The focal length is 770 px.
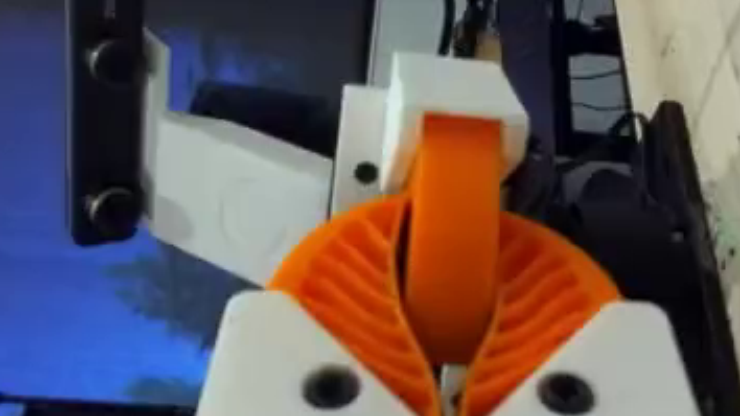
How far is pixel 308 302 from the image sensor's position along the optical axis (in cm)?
14.2

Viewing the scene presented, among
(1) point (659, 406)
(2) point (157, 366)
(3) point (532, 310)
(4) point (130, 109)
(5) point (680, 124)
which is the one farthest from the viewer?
(2) point (157, 366)

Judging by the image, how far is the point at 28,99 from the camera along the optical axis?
2338 millimetres

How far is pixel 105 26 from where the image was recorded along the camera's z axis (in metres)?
0.300

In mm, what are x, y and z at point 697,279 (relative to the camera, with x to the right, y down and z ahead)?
(173, 38, 395)

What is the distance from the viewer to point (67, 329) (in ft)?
6.841

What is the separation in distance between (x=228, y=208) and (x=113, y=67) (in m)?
0.070

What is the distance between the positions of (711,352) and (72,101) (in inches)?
12.32

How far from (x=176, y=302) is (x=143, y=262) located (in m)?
0.150

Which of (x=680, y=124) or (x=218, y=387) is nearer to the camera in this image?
(x=218, y=387)

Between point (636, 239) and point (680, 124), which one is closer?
point (636, 239)

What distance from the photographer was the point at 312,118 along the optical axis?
337 mm

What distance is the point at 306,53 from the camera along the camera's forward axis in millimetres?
2572

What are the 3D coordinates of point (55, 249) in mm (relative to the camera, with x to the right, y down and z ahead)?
(-856, 112, 2166)

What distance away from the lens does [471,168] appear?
151 millimetres

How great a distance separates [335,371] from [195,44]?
256.2 centimetres

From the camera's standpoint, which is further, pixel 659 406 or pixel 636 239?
pixel 636 239

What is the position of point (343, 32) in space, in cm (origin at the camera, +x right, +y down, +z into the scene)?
(-8.7, -60.4, 261.4)

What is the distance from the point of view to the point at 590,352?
127mm

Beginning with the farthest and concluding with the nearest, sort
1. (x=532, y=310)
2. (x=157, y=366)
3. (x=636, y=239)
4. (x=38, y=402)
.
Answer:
(x=157, y=366) → (x=38, y=402) → (x=636, y=239) → (x=532, y=310)

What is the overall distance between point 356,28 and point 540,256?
2.550m

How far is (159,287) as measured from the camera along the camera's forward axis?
7.023ft

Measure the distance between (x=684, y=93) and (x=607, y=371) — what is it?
38.0 cm
